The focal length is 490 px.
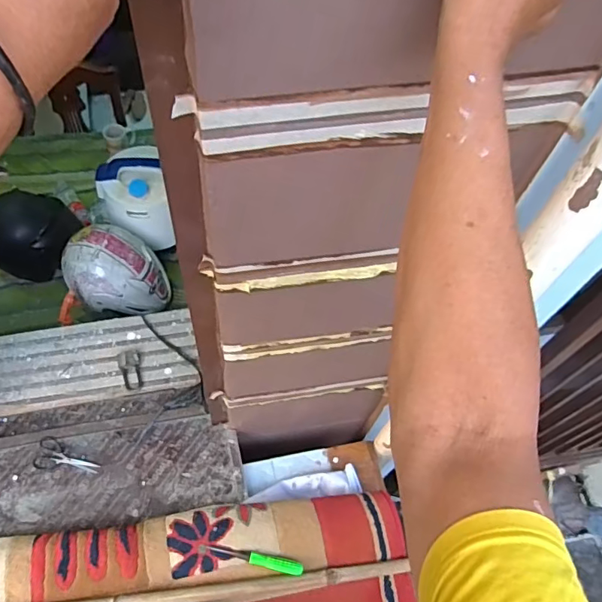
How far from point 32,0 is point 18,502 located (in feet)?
3.262

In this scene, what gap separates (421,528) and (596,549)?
2207mm

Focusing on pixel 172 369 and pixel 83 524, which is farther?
pixel 172 369

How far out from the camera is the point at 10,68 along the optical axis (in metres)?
0.201

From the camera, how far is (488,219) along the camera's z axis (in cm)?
30.9

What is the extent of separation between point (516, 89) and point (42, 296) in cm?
149.5

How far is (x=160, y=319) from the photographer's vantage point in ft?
4.033

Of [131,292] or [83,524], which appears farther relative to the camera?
[131,292]

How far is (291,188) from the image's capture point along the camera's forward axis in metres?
0.516

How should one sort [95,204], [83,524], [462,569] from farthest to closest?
[95,204] → [83,524] → [462,569]

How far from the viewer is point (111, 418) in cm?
103.7

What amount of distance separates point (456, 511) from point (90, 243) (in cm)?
135.5

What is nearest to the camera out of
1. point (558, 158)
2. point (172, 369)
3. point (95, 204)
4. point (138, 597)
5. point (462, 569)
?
point (462, 569)

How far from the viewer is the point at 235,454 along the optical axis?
1.026 m

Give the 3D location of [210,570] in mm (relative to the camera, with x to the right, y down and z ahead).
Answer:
(-162, 487, 797)

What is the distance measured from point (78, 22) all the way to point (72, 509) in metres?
0.952

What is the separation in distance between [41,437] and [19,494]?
0.132 m

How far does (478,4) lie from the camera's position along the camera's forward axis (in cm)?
32.2

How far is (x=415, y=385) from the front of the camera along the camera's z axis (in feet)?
1.001

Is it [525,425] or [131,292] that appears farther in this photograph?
[131,292]

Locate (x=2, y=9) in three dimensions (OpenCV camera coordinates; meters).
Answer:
(-0.119, -0.112, 0.204)

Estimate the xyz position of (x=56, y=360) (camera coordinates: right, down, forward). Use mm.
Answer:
(-592, 149, 1117)

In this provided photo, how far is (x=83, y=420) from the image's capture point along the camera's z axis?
103.2 cm
